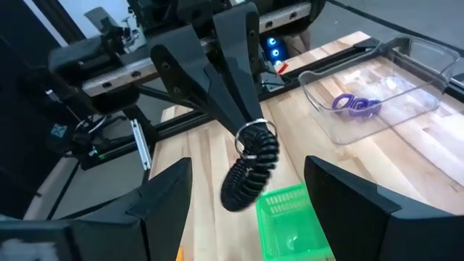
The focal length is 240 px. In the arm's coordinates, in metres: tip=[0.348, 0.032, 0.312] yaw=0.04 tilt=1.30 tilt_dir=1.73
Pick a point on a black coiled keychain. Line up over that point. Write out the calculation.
Black coiled keychain: at (249, 174)
Where the gripper would land: (262, 184)
Error right in the image ≈ -0.006 m
Error up in the image ≈ 0.006 m
Image right, in the arm's axes = (cos(yaw), sin(yaw)) = (cos(0.04), sin(0.04)) = (0.999, 0.040)
Image up, in the arm's axes = (-sin(yaw), cos(yaw)) = (-0.040, 0.999)
Move = error right × image right + error up × image up = -0.006 × (0.999, 0.040) + 0.006 × (-0.040, 0.999) = (-0.006, 0.006) m
Target = tip + move = (0.348, 0.032) + (-0.006, 0.006) = (0.342, 0.038) m
Distance to move = √((-0.006)² + 0.006²) = 0.008 m
Already lined up (within 0.02 m)? 0.008 < 0.02, so yes
